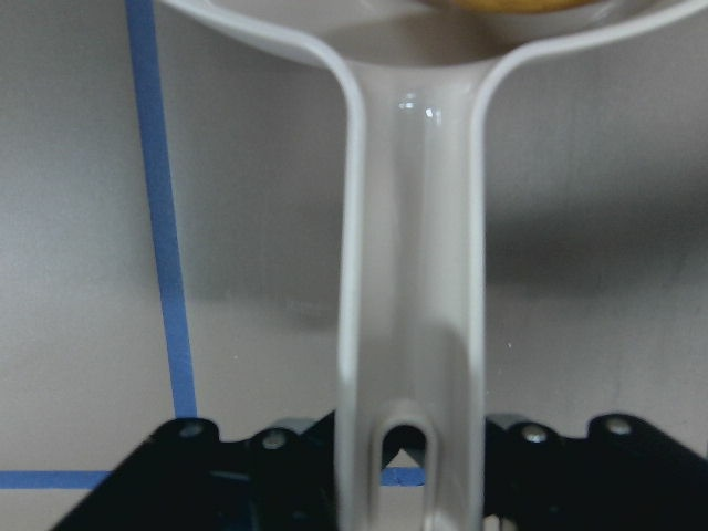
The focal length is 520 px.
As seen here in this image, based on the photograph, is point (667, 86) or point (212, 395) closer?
point (667, 86)

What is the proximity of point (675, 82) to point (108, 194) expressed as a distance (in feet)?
0.717

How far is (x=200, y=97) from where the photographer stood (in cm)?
19.1

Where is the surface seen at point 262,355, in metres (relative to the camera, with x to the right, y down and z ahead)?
(-0.042, 0.038, 0.217)

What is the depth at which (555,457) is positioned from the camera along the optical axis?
4.22 inches

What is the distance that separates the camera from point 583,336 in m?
0.216

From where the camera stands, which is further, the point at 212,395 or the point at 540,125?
the point at 212,395

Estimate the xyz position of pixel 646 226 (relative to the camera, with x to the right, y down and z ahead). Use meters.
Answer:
(0.113, -0.015, 0.205)

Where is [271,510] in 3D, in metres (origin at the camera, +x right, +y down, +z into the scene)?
(-0.017, 0.045, 0.095)

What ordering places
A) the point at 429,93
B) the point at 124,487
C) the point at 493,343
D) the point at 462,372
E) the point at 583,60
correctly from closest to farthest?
the point at 124,487 < the point at 462,372 < the point at 429,93 < the point at 583,60 < the point at 493,343

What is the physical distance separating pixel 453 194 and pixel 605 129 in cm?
8.1

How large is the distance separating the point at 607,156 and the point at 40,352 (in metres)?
0.243

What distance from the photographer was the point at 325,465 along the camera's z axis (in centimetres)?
11.4

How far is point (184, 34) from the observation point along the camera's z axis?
18.5 centimetres

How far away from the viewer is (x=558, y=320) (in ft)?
0.704

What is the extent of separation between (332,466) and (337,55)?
0.414 ft

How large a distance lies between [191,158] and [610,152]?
16.0 centimetres

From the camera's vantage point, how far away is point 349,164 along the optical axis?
155 millimetres

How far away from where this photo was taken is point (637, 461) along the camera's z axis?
0.098 m

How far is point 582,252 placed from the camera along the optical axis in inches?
8.17

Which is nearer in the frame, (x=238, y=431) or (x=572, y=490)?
(x=572, y=490)

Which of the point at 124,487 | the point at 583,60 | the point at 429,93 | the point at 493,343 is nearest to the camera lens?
the point at 124,487

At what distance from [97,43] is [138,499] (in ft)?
0.540
